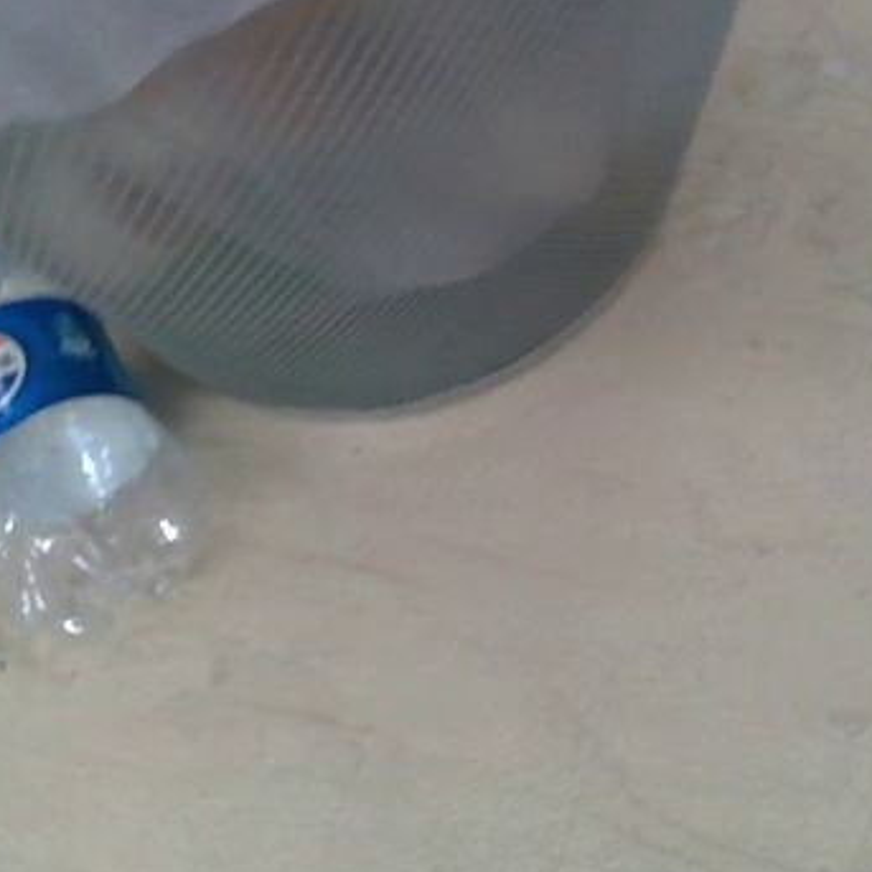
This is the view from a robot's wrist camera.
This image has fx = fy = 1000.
Which direction, right or left, do you sweep the blue-capped bottle located at 69,471 to get it farther from the gripper, as the camera sees it? Answer in JSON.
=> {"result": "left"}
If this image is rotated 90 degrees counterclockwise, would the blue-capped bottle located at 69,471 end up above or below the gripper? Answer in JSON.
=> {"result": "below"}
